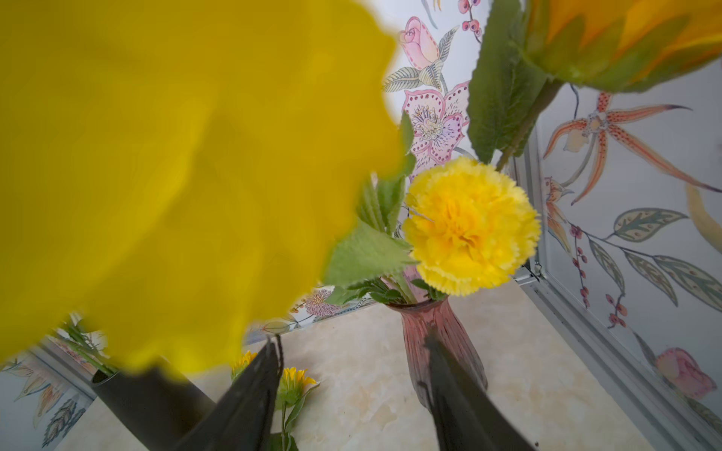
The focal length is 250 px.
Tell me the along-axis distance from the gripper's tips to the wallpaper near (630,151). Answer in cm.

Around 21.6 cm

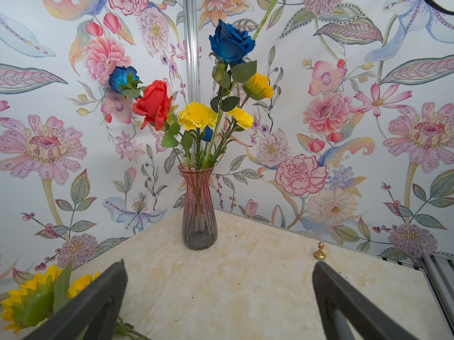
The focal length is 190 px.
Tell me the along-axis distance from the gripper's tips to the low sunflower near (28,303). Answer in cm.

Around 10.5 cm

